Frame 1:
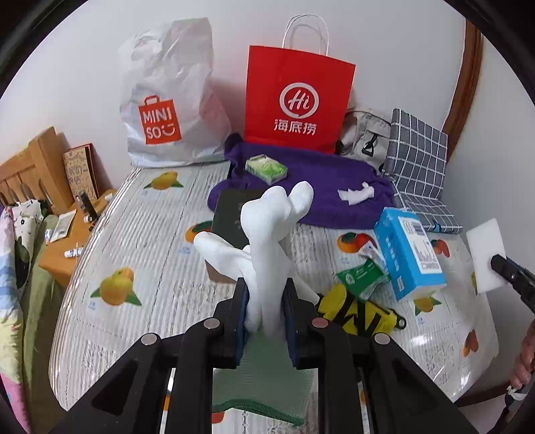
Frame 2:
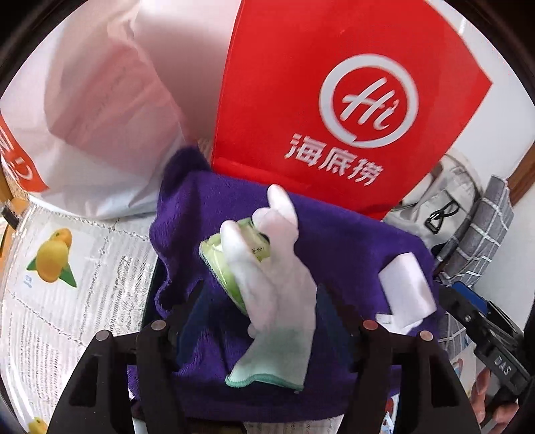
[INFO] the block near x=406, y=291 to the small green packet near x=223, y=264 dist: 0.201 m
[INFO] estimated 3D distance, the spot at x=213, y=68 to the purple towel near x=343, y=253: 0.278 m
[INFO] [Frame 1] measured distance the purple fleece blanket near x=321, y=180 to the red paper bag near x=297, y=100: 0.188 m
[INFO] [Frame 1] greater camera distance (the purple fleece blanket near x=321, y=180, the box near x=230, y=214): The purple fleece blanket
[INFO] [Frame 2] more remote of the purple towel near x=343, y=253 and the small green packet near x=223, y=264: The purple towel
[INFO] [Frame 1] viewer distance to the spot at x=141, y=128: 0.326 m
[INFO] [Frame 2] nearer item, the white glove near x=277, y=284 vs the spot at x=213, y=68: The white glove near x=277, y=284
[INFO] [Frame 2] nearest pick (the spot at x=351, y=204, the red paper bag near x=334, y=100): The red paper bag near x=334, y=100
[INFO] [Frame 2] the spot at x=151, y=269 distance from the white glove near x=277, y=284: 0.117 m
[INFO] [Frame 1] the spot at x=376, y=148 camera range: 0.444 m
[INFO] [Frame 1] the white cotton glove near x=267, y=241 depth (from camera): 0.113 m
